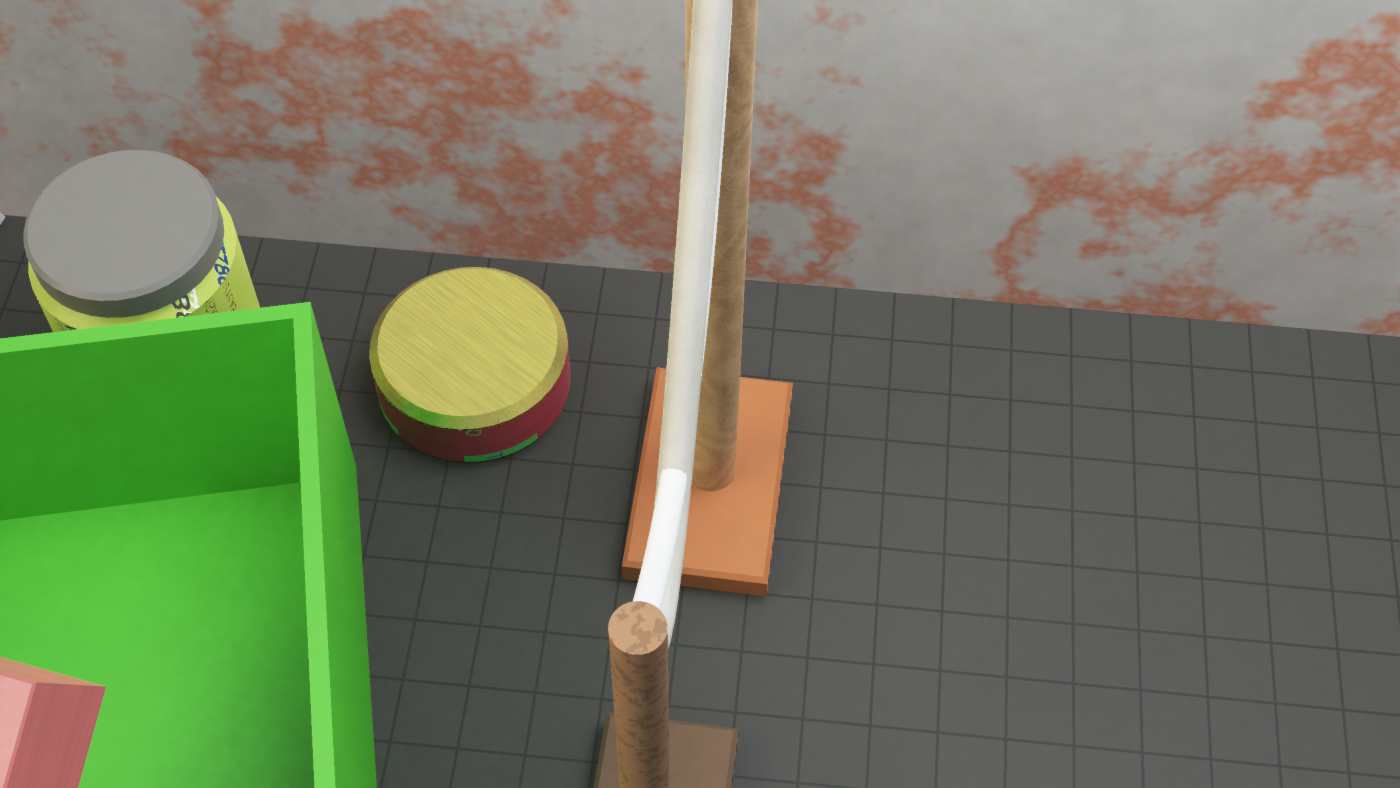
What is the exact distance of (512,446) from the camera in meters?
0.81

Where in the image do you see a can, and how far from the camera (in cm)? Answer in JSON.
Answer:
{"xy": [471, 364], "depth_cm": 79.9}

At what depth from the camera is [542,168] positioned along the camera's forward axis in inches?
50.30

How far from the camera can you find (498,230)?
4.397ft

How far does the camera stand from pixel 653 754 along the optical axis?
582 mm

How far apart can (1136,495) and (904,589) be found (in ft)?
0.37

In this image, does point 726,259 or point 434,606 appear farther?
point 434,606

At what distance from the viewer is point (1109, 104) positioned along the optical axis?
3.837 ft

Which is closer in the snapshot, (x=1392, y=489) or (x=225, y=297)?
(x=225, y=297)

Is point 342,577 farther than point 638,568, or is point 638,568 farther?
point 638,568

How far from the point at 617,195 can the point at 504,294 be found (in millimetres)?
484

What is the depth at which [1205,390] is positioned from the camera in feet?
2.75

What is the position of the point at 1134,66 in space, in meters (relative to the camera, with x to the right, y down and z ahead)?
(0.263, -0.198, 1.140)

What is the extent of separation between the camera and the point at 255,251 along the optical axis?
2.871 feet

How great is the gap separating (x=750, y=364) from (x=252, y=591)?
23.7cm

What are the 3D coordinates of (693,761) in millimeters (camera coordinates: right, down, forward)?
(-2, 141, 723)

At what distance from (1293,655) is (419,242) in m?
0.77

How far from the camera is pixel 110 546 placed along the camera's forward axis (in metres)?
0.79
